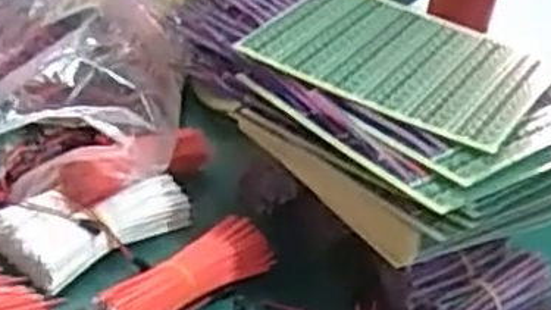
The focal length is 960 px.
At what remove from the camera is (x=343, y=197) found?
0.686 meters

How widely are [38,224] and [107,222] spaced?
0.189 ft

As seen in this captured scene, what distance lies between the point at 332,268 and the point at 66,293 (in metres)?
0.203

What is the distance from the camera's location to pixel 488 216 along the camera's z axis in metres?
0.644

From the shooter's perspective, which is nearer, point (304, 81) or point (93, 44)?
point (304, 81)

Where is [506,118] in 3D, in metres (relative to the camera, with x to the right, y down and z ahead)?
(0.150, -0.024, 0.664)

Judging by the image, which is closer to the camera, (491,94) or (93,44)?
(491,94)

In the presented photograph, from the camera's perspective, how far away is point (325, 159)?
0.683 m

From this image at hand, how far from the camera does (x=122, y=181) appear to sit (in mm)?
722

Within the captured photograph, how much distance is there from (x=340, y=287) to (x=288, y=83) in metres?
0.162

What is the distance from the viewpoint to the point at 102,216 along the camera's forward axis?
73.1cm

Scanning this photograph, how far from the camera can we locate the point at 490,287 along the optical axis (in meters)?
0.710

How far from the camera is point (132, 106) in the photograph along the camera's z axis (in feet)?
2.400

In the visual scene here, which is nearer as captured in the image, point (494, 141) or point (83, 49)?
point (494, 141)

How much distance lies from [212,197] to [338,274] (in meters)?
0.140

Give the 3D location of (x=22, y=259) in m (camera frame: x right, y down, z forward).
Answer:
(-0.186, 0.077, 0.688)

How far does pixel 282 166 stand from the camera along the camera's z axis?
744 mm

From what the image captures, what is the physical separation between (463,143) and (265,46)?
0.156 m

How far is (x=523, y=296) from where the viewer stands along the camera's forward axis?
2.322 ft

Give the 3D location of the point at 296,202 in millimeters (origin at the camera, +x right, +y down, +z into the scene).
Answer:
(15, 37, 770)

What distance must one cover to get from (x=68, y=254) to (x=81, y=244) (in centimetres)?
1.3
